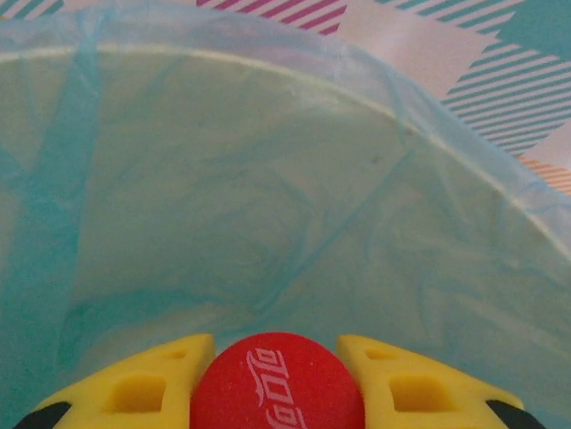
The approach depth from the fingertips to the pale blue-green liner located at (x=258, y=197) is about 0.087 m.
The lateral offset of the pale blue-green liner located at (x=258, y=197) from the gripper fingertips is 0.007 m left.
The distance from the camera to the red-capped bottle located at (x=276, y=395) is 0.064 m.
